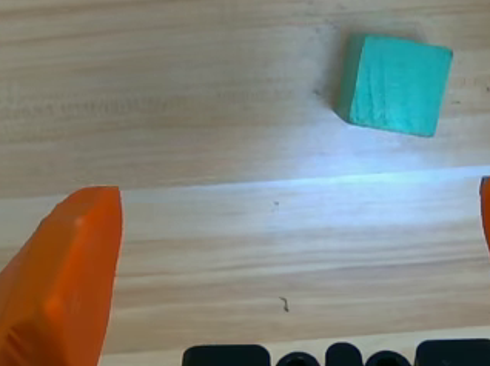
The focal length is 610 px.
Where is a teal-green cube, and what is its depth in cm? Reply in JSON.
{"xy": [395, 77], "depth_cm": 26.7}
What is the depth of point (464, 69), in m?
0.31
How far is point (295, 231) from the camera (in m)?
0.32
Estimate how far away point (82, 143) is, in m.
0.31
